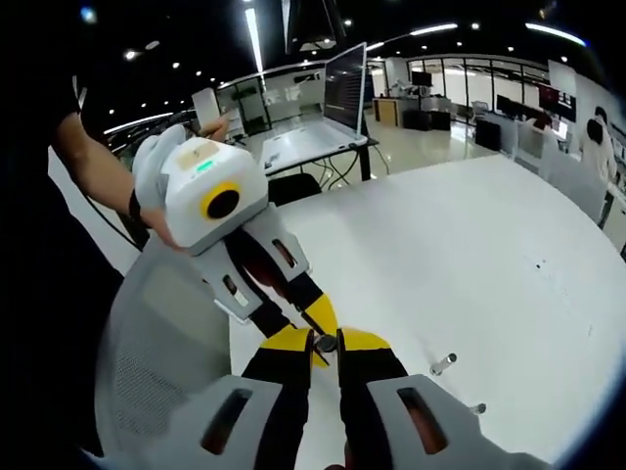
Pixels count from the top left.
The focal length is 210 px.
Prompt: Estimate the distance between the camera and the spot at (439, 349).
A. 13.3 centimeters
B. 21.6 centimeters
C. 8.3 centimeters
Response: B

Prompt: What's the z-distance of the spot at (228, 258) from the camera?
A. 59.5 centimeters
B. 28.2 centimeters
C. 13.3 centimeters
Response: C

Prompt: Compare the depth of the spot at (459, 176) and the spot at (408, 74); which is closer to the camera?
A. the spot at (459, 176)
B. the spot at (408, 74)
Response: A

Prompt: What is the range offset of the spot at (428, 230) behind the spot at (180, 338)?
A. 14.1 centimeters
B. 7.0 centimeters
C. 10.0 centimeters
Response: A

